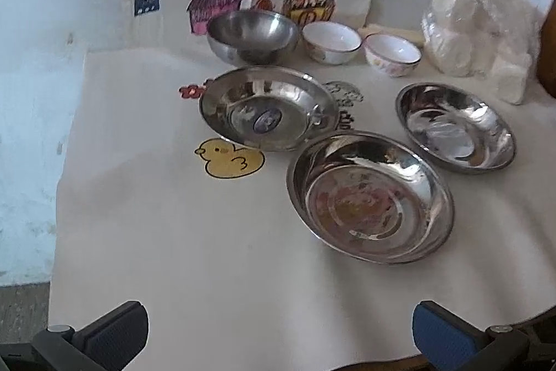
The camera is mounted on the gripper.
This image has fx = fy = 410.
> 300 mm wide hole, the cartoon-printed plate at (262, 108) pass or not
Yes
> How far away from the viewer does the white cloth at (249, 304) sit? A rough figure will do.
About 336 mm from the camera.
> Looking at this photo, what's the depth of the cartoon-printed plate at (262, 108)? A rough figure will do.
I'd estimate 498 mm.
